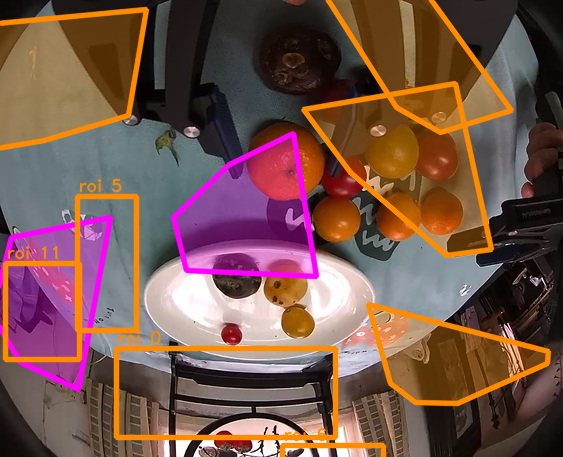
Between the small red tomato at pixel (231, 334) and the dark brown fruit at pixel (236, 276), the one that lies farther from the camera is the small red tomato.
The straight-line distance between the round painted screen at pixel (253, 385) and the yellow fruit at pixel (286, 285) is 0.370 m.
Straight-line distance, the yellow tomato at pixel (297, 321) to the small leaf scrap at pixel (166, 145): 0.209 m.
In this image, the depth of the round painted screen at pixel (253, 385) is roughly 0.376 m.
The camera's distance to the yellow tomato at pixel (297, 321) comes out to 0.222 m.
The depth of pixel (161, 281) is 0.168 m.
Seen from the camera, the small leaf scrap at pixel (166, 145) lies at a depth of 0.116 m.
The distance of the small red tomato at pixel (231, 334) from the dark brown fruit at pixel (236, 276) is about 0.132 m.
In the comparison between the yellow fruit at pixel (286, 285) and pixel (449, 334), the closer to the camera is the yellow fruit at pixel (286, 285).
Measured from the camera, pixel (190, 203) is 0.149 m away.
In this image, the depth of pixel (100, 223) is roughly 0.139 m.
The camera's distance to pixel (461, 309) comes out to 1.321 m.
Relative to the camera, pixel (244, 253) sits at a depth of 0.178 m.
